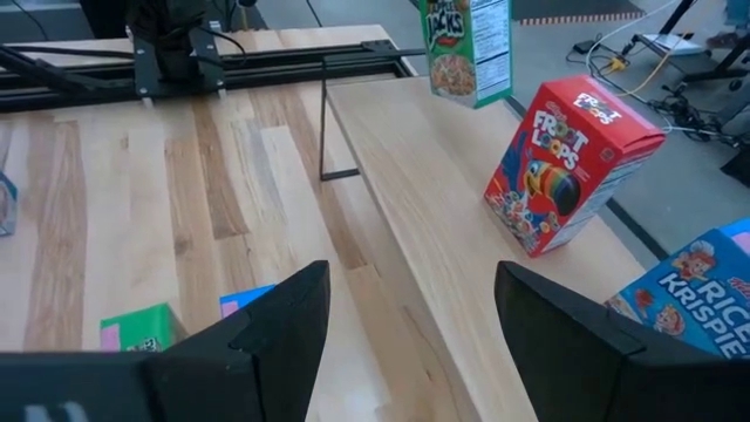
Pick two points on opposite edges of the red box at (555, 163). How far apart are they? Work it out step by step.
Physical size ≈ 12.2 cm
Opposite edges: (503, 219), (617, 97)
Size in the image = √((617 - 503)² + (219 - 97)²) = 167 px
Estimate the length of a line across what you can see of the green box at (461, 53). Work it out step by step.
Physical size ≈ 7.5 cm
Opposite edges: (428, 54), (510, 53)
Size in the image = √((510 - 428)² + (54 - 53)²) = 82 px
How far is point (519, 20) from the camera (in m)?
2.914
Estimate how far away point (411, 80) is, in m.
0.441
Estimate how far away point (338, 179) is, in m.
0.531
